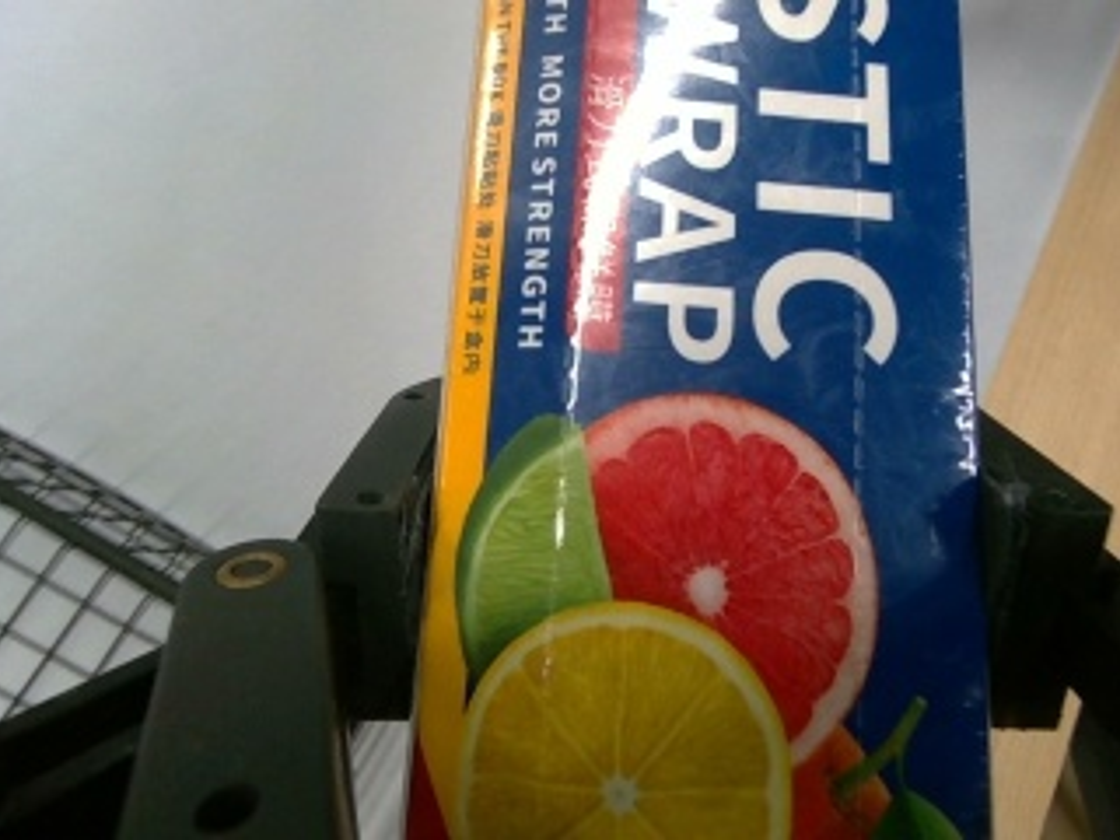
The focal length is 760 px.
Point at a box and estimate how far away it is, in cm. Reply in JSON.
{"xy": [705, 638], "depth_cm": 7.3}
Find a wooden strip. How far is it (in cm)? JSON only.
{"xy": [1083, 393], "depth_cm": 26.8}
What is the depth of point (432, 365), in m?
0.222
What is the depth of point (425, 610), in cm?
7.7
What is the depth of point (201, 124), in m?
0.227
